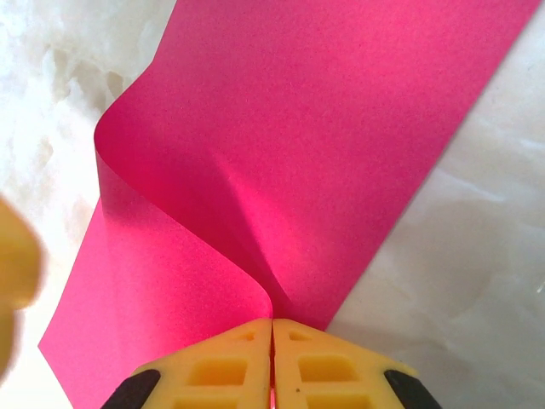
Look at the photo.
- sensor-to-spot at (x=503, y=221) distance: 2.7 inches
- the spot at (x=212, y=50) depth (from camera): 3.9 inches
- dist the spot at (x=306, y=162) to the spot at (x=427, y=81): 1.3 inches
